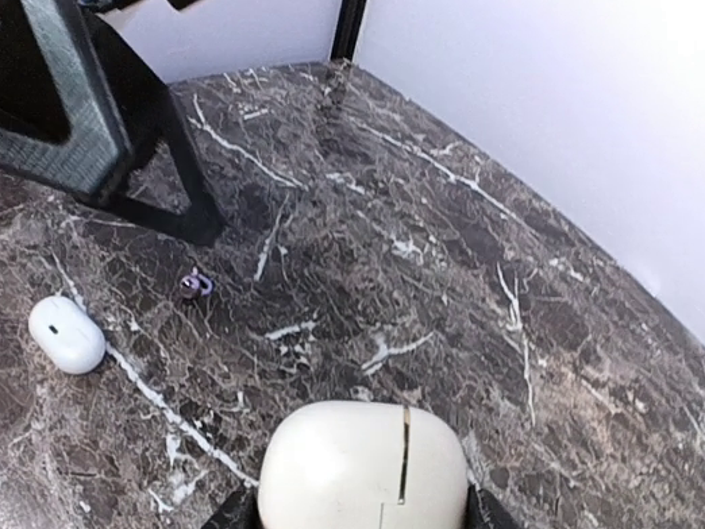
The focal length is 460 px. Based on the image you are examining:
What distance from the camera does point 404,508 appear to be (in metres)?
0.08

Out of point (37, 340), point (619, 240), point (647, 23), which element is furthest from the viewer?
point (619, 240)

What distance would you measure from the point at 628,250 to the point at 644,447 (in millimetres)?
276

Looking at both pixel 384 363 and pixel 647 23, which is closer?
pixel 384 363

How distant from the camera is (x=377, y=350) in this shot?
1.098ft

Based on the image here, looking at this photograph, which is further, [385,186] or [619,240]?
[619,240]

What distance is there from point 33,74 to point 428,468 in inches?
5.31

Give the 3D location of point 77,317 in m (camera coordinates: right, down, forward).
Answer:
(-0.182, 0.034, 0.269)

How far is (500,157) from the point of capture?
0.62 m

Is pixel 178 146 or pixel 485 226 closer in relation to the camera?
pixel 178 146

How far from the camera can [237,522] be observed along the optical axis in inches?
3.03

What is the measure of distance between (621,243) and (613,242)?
1.2 centimetres

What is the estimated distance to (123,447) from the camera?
24.0 centimetres

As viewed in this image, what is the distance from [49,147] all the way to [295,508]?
0.10m

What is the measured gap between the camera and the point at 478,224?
0.47 m

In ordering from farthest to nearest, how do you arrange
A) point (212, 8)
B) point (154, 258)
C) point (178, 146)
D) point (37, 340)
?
point (212, 8)
point (154, 258)
point (37, 340)
point (178, 146)

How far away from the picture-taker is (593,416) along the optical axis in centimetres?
33.0

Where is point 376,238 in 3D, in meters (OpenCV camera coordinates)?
(0.021, -0.024, 0.421)

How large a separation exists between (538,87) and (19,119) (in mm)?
578

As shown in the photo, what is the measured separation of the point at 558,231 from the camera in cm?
50.3

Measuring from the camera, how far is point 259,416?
0.28 m

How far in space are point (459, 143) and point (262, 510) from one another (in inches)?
22.77

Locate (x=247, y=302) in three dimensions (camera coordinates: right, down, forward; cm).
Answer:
(-7.8, 2.8, 33.9)
